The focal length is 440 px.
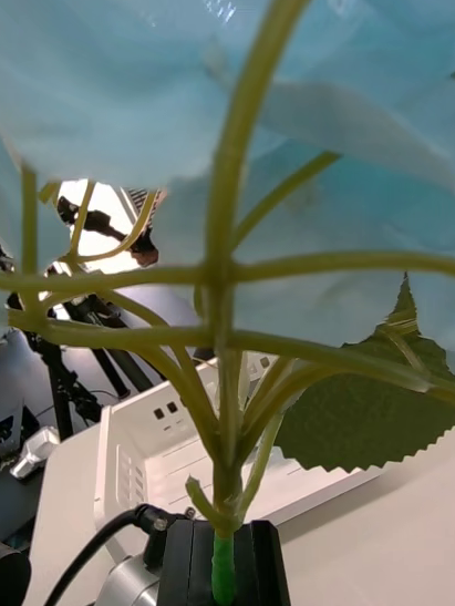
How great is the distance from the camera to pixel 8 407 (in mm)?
2597

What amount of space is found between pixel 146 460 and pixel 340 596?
1.273 ft

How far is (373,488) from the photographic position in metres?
0.54

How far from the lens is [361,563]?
0.47 meters

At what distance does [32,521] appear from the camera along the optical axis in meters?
1.64

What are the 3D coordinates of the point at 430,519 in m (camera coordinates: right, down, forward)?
(0.226, 0.241, 0.481)

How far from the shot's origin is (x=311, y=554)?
49.5 cm

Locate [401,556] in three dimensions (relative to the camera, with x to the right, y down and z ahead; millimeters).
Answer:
(186, 271, 457)

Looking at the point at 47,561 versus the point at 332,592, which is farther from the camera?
the point at 47,561

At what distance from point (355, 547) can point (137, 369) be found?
72.5 centimetres

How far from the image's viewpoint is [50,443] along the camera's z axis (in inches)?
79.61

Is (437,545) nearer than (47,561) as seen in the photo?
Yes

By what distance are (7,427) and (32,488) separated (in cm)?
69.7

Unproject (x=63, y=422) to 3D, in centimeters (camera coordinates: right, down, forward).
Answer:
(-43.8, 32.0, 113.8)

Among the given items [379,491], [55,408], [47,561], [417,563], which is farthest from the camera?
[55,408]

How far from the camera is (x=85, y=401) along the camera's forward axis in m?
1.07

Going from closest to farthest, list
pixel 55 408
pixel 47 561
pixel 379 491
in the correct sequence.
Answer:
pixel 379 491 → pixel 47 561 → pixel 55 408

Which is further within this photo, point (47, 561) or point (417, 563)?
point (47, 561)

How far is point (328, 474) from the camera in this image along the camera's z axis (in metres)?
0.57

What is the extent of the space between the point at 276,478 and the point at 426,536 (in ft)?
0.66

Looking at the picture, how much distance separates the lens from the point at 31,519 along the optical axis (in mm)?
1634

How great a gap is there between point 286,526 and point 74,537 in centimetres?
34.4

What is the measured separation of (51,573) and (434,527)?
52.8cm
